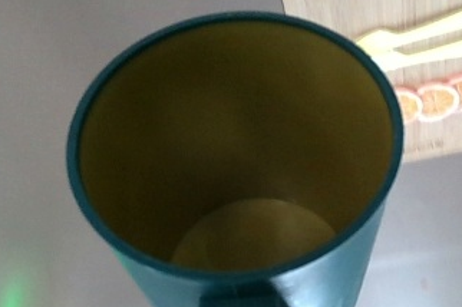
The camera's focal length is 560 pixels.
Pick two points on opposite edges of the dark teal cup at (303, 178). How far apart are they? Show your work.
Physical size ~ 7.3 cm
Opposite edges: (132, 276), (400, 124)
Size in pixels = sqrt((400 - 132)**2 + (276 - 124)**2) = 308 px
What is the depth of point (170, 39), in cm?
15.6
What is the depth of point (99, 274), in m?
0.905
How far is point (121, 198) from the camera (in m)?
0.163
